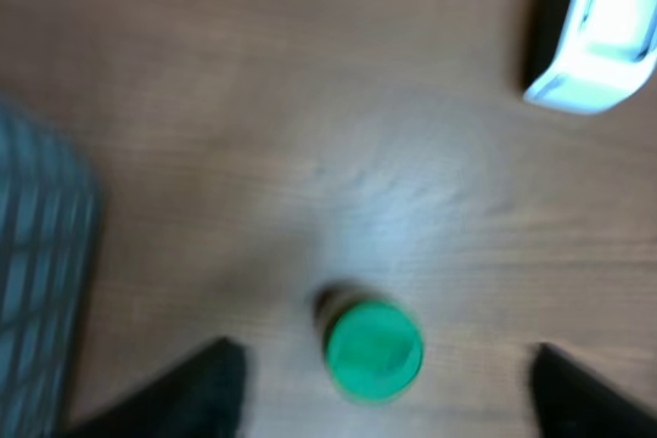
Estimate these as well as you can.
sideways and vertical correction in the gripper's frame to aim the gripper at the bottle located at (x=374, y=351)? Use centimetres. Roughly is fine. Left: 1 centimetre, then down: 12 centimetres.
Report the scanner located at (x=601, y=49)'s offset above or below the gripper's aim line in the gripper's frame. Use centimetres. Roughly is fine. Up: 6 centimetres.
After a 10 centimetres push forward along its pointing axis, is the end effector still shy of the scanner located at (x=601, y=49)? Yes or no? Yes.
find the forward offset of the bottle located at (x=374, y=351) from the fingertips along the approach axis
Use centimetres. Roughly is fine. 12 centimetres.
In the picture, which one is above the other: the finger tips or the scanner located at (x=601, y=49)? In the picture, the scanner located at (x=601, y=49) is above the finger tips.
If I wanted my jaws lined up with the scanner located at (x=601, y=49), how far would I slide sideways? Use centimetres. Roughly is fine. Right: 18 centimetres.
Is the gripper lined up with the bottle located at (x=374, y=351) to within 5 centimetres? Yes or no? No.
